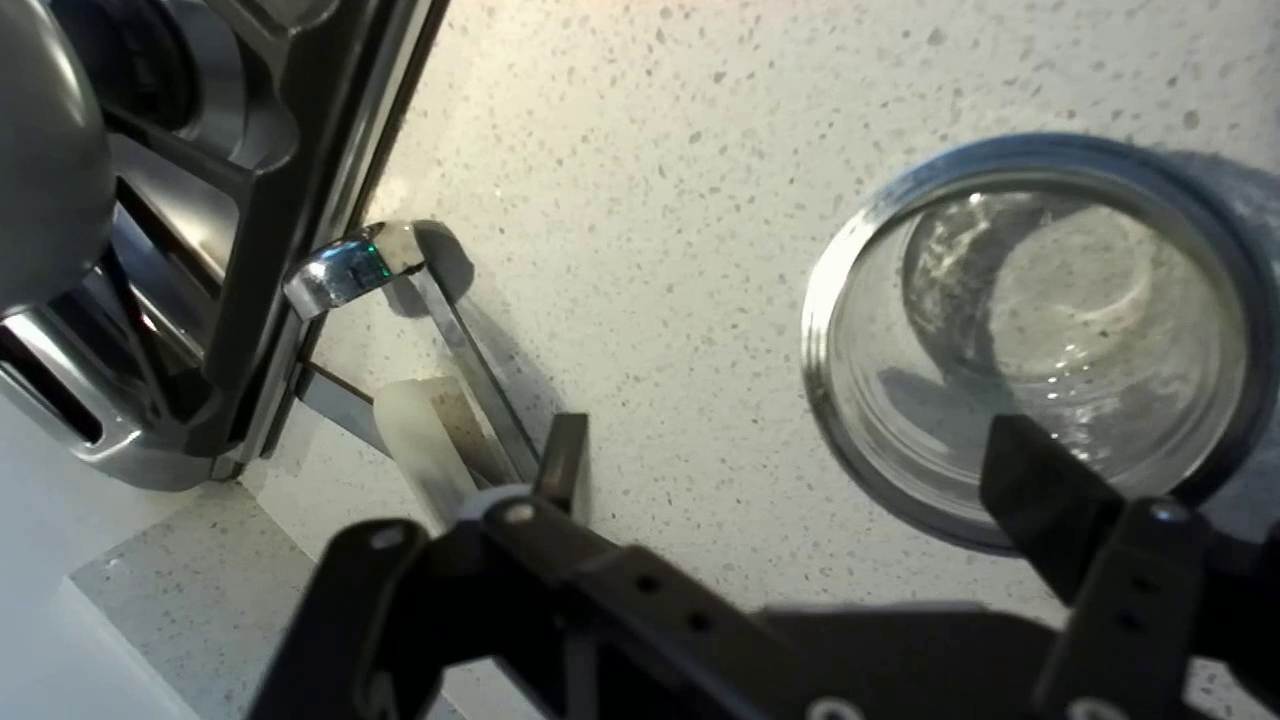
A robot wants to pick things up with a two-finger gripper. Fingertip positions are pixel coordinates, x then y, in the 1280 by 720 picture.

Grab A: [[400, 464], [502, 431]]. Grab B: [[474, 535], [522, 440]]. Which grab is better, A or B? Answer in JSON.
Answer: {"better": "A", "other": "slips"}

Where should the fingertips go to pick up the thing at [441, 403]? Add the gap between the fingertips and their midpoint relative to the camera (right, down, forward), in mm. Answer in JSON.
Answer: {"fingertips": [[407, 356], [481, 506]], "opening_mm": 82, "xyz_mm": [-95, 34, 351]}

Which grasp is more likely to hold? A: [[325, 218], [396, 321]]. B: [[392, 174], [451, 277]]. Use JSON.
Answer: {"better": "A", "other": "misses"}

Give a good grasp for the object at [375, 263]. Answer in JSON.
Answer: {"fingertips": [[344, 211], [401, 306]]}

